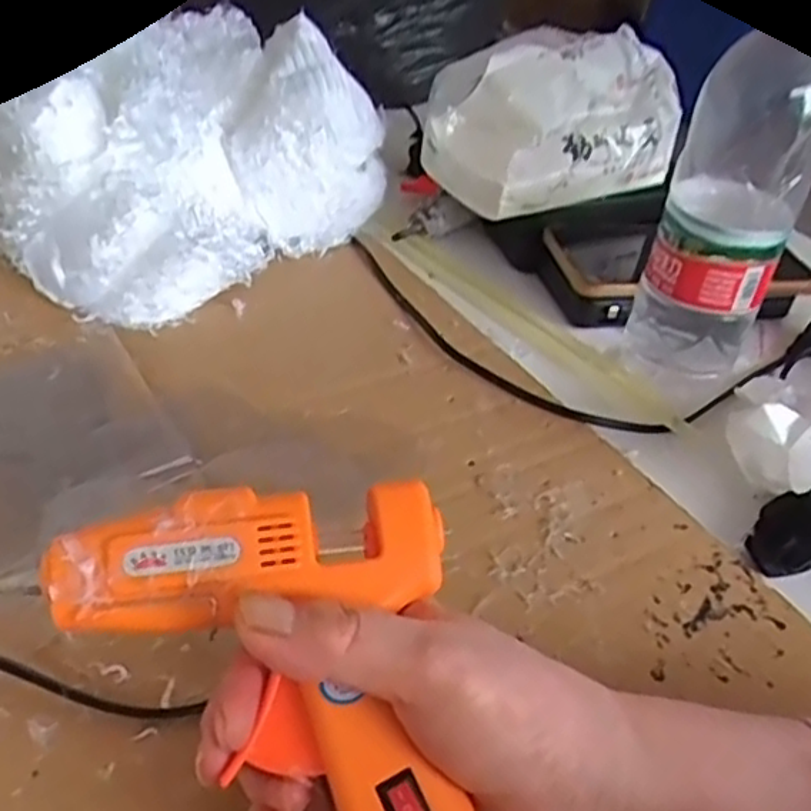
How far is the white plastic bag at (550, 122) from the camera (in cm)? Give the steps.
Edges: (423, 123), (679, 122)
Actual size ≈ 16.4 cm
Apparent size = √((679 − 423)² + (123 − 122)²) = 256 px
Focal length ≈ 840 px
Depth = focal length × actual size ÷ apparent size = 840 × 16.4 ÷ 256 = 53.8 cm
